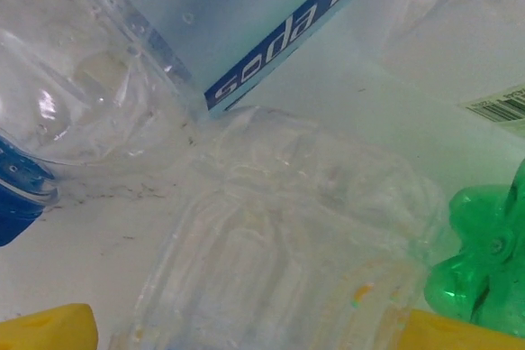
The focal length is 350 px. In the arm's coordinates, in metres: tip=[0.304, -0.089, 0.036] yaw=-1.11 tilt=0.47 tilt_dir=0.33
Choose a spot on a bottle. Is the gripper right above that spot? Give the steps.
Bottle: at (279, 291)
Going straight down, the gripper lands at: (236, 309)
Offset right in the picture ≈ 0.014 m
Offset up in the picture ≈ 0.005 m
Picture right, in the arm's axes = (cos(yaw), sin(yaw)) = (cos(-1.11), sin(-1.11)) = (0.445, -0.896)
Picture up, in the arm's axes = (-sin(yaw), cos(yaw)) = (0.896, 0.445)
Move = offset right × picture right + offset up × picture up = 0.014 × (0.445, -0.896) + 0.005 × (0.896, 0.445) = (0.011, -0.010) m
New position = tip + move = (0.304, -0.089) + (0.011, -0.010) = (0.315, -0.099) m
Distance to move = √(0.011² + (-0.010)²) = 0.015 m
Lined up (within 0.02 m)? 0.015 < 0.02, so yes
